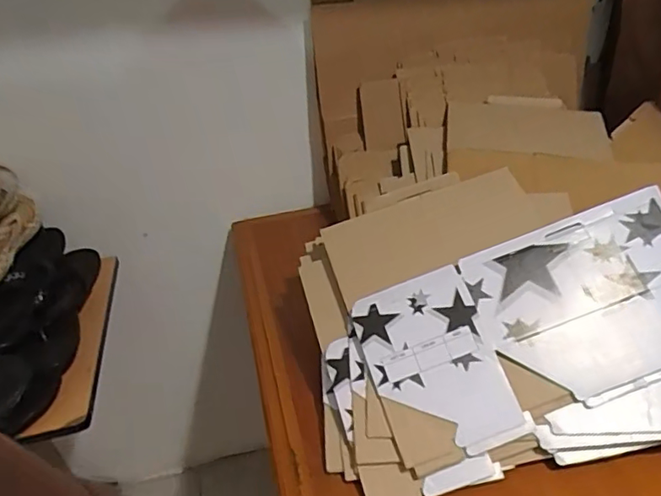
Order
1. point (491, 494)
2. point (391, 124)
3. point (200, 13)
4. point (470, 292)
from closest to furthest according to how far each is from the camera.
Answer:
point (491, 494)
point (470, 292)
point (200, 13)
point (391, 124)

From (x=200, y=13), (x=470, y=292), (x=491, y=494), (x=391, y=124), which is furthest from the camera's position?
(x=391, y=124)

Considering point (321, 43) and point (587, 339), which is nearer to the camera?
point (587, 339)

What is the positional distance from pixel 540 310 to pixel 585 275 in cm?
7.1

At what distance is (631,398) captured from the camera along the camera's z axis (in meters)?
0.581

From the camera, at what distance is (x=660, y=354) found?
588 mm

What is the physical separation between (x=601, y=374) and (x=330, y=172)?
624 mm

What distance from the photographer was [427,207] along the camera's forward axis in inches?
29.72

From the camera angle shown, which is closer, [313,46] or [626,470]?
[626,470]

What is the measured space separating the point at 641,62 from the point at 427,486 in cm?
79.9

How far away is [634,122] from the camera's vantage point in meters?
0.871

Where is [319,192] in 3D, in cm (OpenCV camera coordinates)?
(-2.2, -11.5, 113.9)

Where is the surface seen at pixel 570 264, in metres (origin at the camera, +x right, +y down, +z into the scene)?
(0.289, 0.020, 0.637)

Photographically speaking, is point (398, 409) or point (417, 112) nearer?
point (398, 409)

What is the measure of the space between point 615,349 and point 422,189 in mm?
313

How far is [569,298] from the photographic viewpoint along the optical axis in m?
0.624

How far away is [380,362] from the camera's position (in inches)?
24.92

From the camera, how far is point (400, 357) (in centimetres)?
62.9

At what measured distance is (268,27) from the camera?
2.865 ft

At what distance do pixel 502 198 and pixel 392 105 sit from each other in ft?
1.073

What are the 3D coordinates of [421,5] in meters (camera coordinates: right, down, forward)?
(0.159, -0.419, 0.933)

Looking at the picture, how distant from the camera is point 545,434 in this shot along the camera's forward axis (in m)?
0.580

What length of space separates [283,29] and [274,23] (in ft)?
0.055
